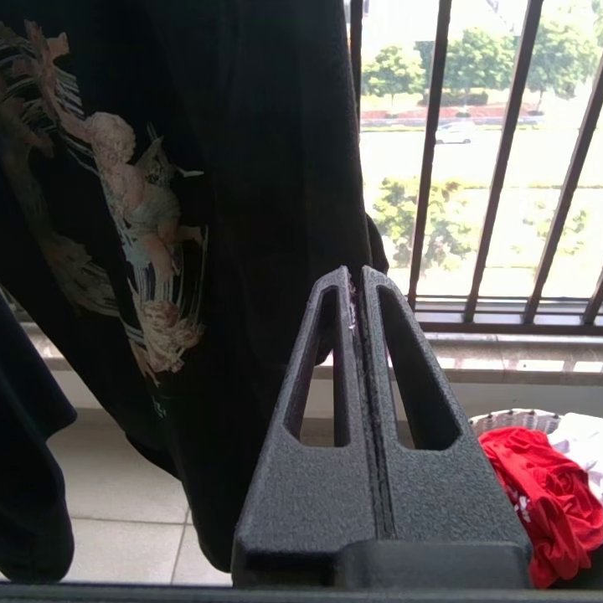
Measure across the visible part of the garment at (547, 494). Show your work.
Real size ≈ 24.1 cm
Opposite edges: (523, 427), (577, 572)
Size in the image = √((577 - 523)² + (572 - 427)²) = 155 px
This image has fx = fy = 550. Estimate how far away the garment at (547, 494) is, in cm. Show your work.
Distance from the camera = focal length · real size / size in the image = 550 · 24.1 / 155 = 85.5 cm
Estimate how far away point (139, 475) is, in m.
1.287
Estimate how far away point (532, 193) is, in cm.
98.8
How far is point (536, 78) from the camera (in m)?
0.842
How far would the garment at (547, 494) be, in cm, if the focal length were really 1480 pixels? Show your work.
Distance from the camera = focal length · real size / size in the image = 1480 · 24.1 / 155 = 230.1 cm
